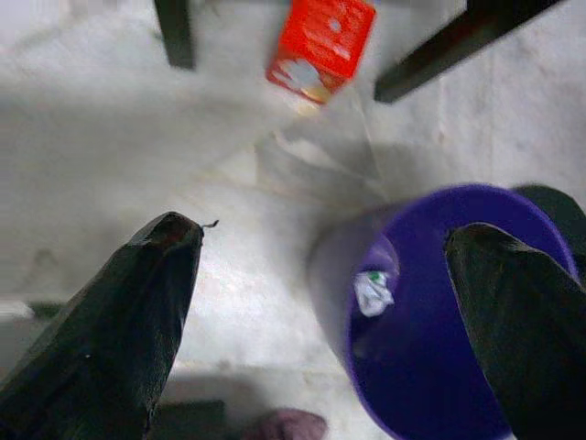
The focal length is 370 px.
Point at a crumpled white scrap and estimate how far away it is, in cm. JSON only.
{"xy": [371, 291], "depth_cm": 57.2}
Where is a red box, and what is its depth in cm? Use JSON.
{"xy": [320, 46], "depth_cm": 50.0}
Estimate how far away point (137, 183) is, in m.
0.573
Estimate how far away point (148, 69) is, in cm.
55.8
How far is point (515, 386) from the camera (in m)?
0.076
